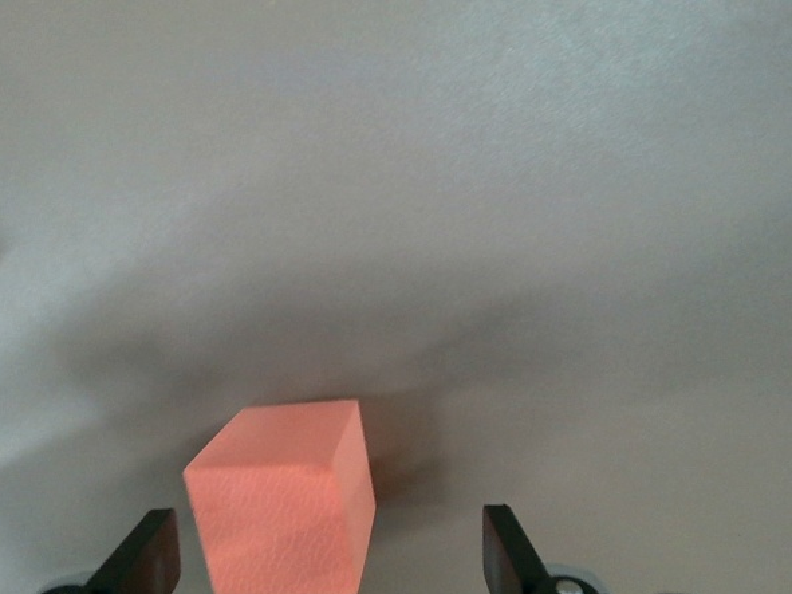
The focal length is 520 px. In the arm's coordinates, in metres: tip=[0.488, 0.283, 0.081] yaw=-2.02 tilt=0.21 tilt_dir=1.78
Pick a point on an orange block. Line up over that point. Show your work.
Orange block: pixel (283, 502)
Going straight down, the gripper lands at: (372, 405)
Offset right in the picture: about -0.025 m
Offset up in the picture: about -0.014 m
Picture right, in the arm's axes = (cos(yaw), sin(yaw)) = (cos(-2.02), sin(-2.02)) = (-0.434, -0.901)
Picture up, in the arm's axes = (-sin(yaw), cos(yaw)) = (0.901, -0.434)
Move = offset right * picture right + offset up * picture up = -0.025 * (-0.434, -0.901) + (-0.014) * (0.901, -0.434) = (-0.002, 0.029) m
Goal = tip + move = (0.488, 0.283) + (-0.002, 0.029) = (0.486, 0.312) m
Length of the move = sqrt((-0.002)^2 + 0.029^2) = 0.029 m
Lined up already (within 0.02 m)? 0.029 >= 0.02, so no
